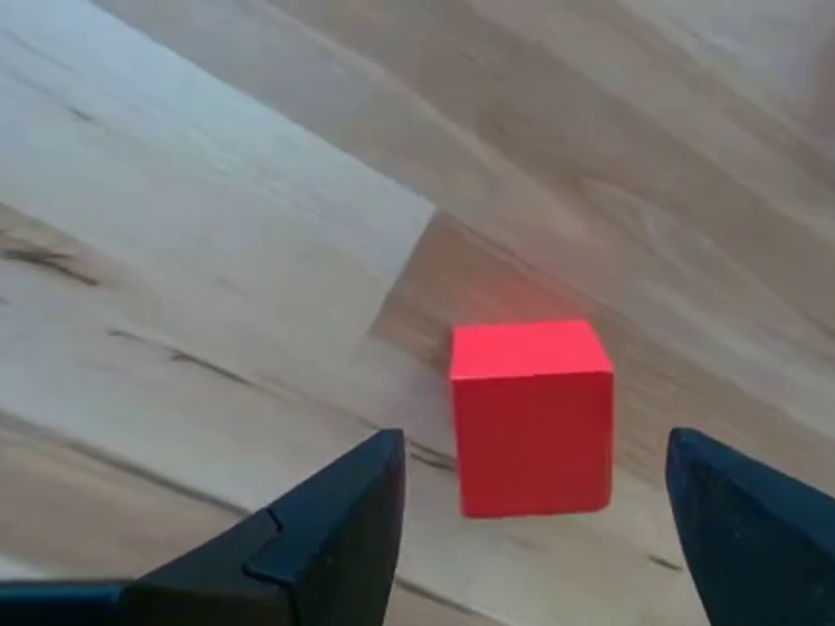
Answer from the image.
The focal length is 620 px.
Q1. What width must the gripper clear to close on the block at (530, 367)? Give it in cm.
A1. 2.9 cm

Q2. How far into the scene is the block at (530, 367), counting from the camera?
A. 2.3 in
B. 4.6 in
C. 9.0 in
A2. B.

